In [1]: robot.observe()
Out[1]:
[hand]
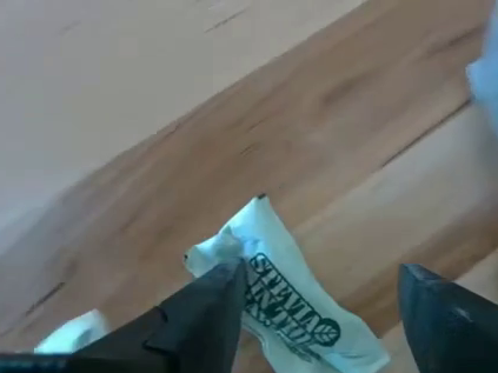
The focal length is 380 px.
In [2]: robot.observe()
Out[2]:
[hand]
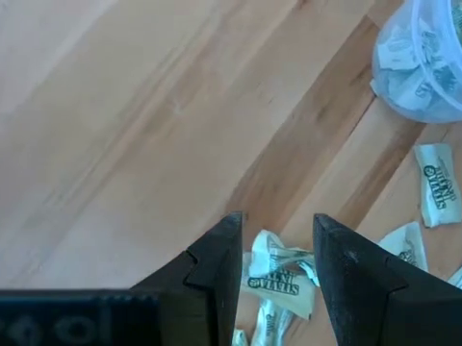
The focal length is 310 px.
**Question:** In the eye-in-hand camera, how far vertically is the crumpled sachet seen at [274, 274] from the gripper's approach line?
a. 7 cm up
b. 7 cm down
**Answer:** b. 7 cm down

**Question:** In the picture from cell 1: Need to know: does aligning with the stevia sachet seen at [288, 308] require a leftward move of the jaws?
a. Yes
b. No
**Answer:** a. Yes

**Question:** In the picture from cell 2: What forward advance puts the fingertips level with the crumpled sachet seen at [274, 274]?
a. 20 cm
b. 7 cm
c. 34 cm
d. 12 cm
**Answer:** b. 7 cm

